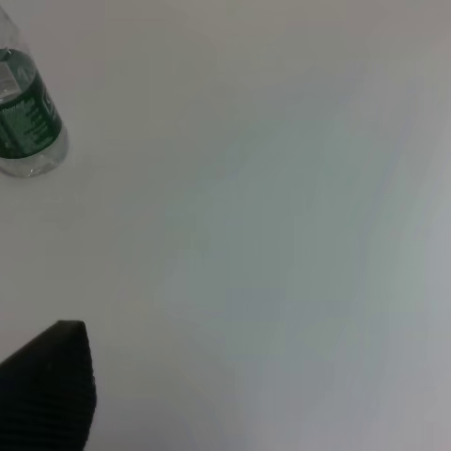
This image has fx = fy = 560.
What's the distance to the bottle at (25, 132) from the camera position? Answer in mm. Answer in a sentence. In camera coordinates, the bottle at (25, 132) has a depth of 357 millimetres.
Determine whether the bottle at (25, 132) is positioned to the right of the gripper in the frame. no
